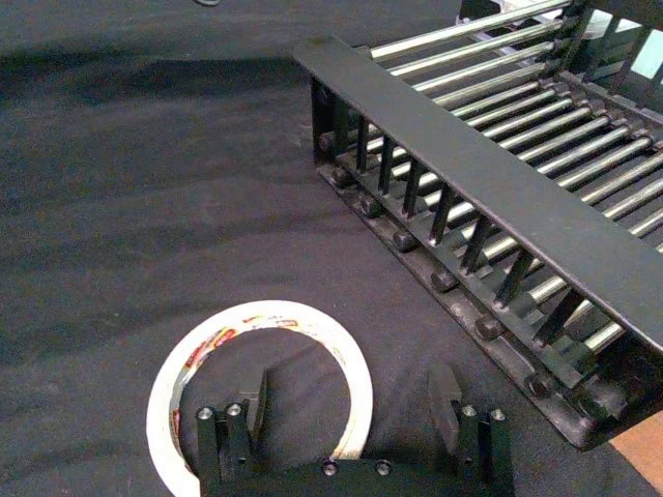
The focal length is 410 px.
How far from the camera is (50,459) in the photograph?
0.162 m

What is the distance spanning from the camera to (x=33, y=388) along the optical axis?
182 millimetres

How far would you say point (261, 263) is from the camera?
228mm

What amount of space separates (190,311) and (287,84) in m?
0.244

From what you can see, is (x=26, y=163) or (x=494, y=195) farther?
(x=26, y=163)

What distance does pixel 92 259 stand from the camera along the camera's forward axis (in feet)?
0.762

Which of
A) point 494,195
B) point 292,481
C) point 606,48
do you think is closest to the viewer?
point 292,481

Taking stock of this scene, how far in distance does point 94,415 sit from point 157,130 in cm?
22.5

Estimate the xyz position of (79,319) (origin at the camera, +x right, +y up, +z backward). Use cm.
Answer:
(-12.9, -3.3, -20.5)

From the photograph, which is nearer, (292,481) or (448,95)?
(292,481)

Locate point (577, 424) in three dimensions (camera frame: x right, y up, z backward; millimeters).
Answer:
(97, -68, -161)

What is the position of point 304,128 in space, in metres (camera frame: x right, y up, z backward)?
(-0.023, 0.098, -0.318)

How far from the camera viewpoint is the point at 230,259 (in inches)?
9.08

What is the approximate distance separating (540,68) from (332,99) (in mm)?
198

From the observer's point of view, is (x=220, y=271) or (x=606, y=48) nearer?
(x=220, y=271)

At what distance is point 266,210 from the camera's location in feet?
0.842

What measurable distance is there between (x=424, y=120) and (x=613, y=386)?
0.118m

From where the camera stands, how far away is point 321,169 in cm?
27.7

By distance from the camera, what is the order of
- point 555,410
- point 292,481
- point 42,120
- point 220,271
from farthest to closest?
1. point 42,120
2. point 220,271
3. point 555,410
4. point 292,481

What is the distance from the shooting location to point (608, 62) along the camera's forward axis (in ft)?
1.090

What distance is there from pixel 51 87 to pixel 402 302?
380 mm

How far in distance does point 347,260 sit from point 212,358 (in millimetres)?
88

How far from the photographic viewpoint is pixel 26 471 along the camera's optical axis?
159 millimetres
